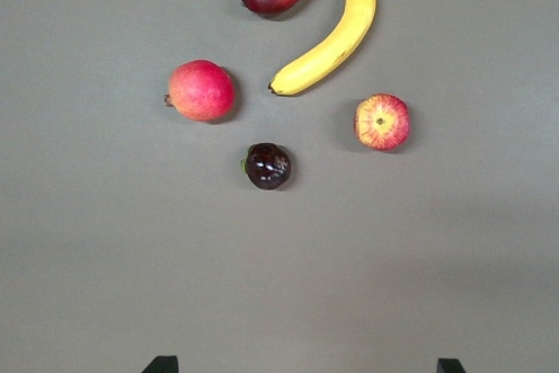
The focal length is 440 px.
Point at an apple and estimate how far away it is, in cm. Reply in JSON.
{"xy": [382, 114], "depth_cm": 52.5}
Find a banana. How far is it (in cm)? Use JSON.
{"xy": [322, 59], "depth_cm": 54.2}
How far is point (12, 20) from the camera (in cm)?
59.2
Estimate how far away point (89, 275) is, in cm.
64.8
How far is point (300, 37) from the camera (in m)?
0.577
